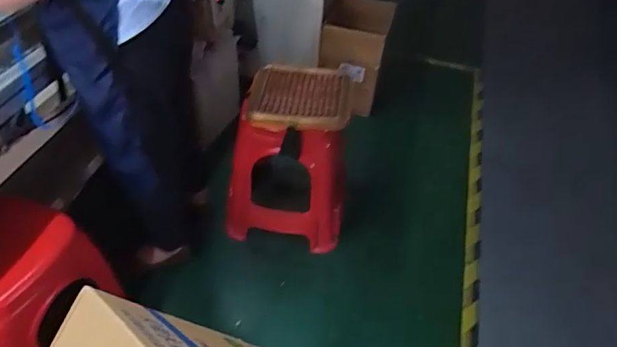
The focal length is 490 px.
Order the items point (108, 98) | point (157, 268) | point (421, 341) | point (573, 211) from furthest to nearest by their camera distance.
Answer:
point (573, 211)
point (157, 268)
point (421, 341)
point (108, 98)

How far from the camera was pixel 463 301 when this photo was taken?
1549mm

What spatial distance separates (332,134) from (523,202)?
952mm

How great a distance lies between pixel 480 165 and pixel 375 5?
820 millimetres

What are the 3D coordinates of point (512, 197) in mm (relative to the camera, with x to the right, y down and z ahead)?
(805, 94, 1981)

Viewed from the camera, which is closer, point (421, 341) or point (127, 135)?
point (127, 135)

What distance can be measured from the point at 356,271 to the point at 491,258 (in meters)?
0.522

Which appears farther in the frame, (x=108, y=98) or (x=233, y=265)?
(x=233, y=265)

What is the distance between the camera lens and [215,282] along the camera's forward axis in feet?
5.545

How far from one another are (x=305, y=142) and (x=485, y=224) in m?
0.847

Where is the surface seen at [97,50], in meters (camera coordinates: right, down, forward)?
(-0.411, -0.240, 0.946)

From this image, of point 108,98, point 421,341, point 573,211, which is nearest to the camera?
point 108,98

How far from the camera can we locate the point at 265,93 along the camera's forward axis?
5.010 ft

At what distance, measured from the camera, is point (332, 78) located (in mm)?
1518

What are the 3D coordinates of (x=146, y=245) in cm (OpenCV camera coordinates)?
(-52.3, 23.0, 158.2)

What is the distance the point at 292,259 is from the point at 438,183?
0.757 metres

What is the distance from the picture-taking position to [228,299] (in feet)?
5.438

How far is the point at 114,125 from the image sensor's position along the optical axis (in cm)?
103.2

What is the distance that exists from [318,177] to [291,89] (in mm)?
291

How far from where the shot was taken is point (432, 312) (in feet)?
5.051

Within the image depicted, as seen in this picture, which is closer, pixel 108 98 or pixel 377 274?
pixel 108 98

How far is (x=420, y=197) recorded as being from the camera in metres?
2.120

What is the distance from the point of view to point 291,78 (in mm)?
1531
